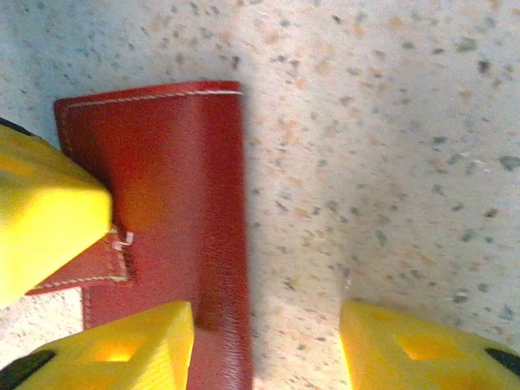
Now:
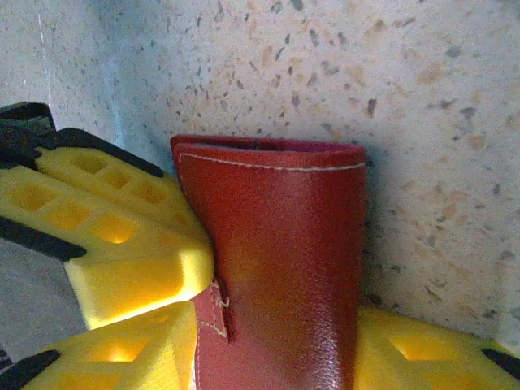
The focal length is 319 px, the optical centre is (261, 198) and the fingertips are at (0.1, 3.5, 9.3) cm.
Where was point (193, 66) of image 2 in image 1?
[86, 30]
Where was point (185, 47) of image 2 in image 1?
[79, 13]
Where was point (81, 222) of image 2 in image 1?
out of view
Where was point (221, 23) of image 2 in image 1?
out of view
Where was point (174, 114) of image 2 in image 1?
[60, 76]
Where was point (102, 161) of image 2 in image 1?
out of view
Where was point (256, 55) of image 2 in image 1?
[147, 21]
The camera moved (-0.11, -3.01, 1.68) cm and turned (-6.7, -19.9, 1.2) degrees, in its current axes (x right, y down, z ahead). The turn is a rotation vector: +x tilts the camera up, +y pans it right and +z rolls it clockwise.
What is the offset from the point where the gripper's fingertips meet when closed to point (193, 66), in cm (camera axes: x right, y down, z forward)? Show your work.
Match in image 1: (86, 30)
Lens distortion: small
Corrected for the turn = (86, 30) rotated by (6.7, 19.9, -1.2) degrees = (201, 6)
Disparity in y = 6 − 66 = -60 px
Pixels from centre = 6 − 198 = -192 px
Depth = (focal length × move down − pixels from centre × move ahead) ÷ disparity = (319 × (-3.01) − (-192) × 1.68) ÷ (-60) = (-960.19 − (-322.56)) ÷ (-60) = -637.63 ÷ (-60) = 10.6 cm
Right of the camera = (x − centre x) × depth ÷ focal length = (193 − 261) × 10.6 ÷ 319 = -2.3 cm
Down from the camera = (y − centre y) × depth ÷ focal length = (66 − 198) × 10.6 ÷ 319 = -4.4 cm
Offset = (right, down, depth) − fingertips = (-2.3, -4.4, 10.6) − (0.1, 3.5, 9.3) = (-2.4, -7.9, 1.3) cm
Between the fingers? no
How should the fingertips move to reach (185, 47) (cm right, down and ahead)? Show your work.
Match in image 1: (79, 13)
Lens distortion: small
Corrected for the turn = (79, 13) rotated by (6.7, 19.9, -1.2) degrees = (195, -10)
Disparity in y = -10 − 47 = -57 px
Pixels from centre = -10 − 198 = -208 px
Depth = (focal length × move down − pixels from centre × move ahead) ÷ disparity = (319 × (-3.01) − (-208) × 1.68) ÷ (-57) = (-960.19 − (-349.44)) ÷ (-57) = -610.75 ÷ (-57) = 10.7 cm
Right of the camera = (x − centre x) × depth ÷ focal length = (185 − 261) × 10.7 ÷ 319 = -2.5 cm
Down from the camera = (y − centre y) × depth ÷ focal length = (47 − 198) × 10.7 ÷ 319 = -5.1 cm
Offset = (right, down, depth) − fingertips = (-2.5, -5.1, 10.7) − (0.1, 3.5, 9.3) = (-2.6, -8.6, 1.4) cm
Between the fingers? no
